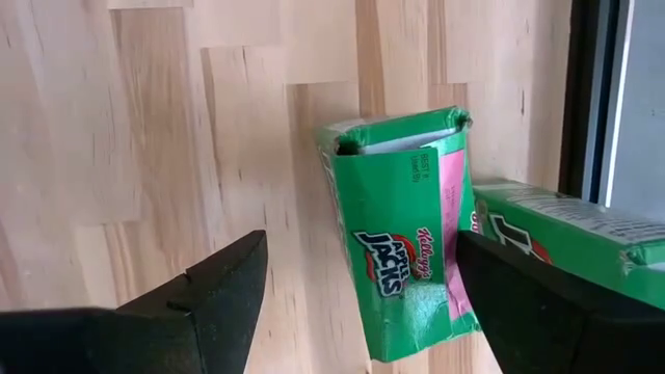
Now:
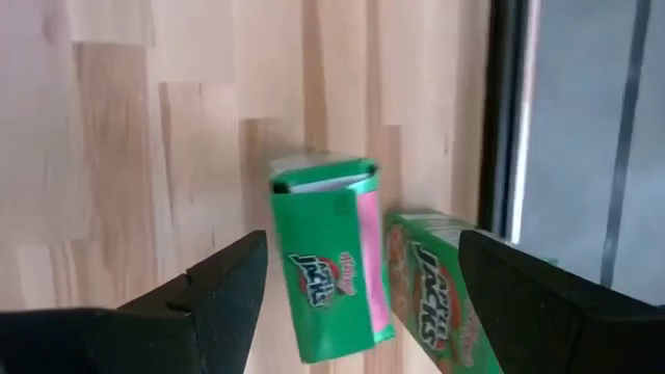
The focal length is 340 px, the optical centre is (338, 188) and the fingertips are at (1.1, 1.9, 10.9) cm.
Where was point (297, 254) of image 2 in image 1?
[366, 232]
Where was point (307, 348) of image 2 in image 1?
[378, 344]
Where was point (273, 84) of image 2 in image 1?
[323, 43]
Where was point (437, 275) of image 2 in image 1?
[529, 254]
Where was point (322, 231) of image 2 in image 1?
[397, 201]
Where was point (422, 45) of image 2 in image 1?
out of view
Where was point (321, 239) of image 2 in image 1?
[395, 212]
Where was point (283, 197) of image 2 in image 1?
[352, 160]
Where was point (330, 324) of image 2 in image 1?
[405, 315]
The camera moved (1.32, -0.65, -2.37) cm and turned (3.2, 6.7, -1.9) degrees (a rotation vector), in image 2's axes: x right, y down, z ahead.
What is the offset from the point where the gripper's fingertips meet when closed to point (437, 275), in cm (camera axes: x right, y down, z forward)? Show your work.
Same point in image 1: (529, 254)
Lens distortion: small
Without the rotation = (529, 254) rotated by (-3.2, -6.7, 1.9) degrees = (479, 275)
Disparity in x = 479 - 437 = 42 px
Pixels from centre = 479 - 338 = 141 px
Depth = (focal length * move right - pixels from centre * move ahead) / disparity = (340 * 1.32 - 141 * (-2.37)) / 42 = (448.8 - (-334.17)) / 42 = 782.97 / 42 = 18.6 cm
Right of the camera = (x - centre x) * depth / focal length = (437 - 338) * 18.6 / 340 = 5.4 cm
Down from the camera = (y - centre y) * depth / focal length = (275 - 188) * 18.6 / 340 = 4.8 cm
Offset = (right, down, depth) - fingertips = (5.4, 4.8, 18.6) - (1.1, 1.9, 10.9) = (4.3, 2.9, 7.7) cm
Between the fingers? no
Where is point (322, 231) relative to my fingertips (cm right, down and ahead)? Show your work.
Same point in image 1: (397, 201)
Lens distortion: small
Without the rotation = (397, 201) rotated by (-3.2, -6.7, 1.9) degrees = (356, 221)
Disparity in x = 356 - 322 = 34 px
Pixels from centre = 356 - 338 = 18 px
Depth = (focal length * move right - pixels from centre * move ahead) / disparity = (340 * 1.32 - 18 * (-2.37)) / 34 = (448.8 - (-42.66)) / 34 = 491.46 / 34 = 14.5 cm
Right of the camera = (x - centre x) * depth / focal length = (322 - 338) * 14.5 / 340 = -0.7 cm
Down from the camera = (y - centre y) * depth / focal length = (231 - 188) * 14.5 / 340 = 1.8 cm
Offset = (right, down, depth) - fingertips = (-0.7, 1.8, 14.5) - (1.1, 1.9, 10.9) = (-1.8, -0.1, 3.6) cm
Between the fingers? no
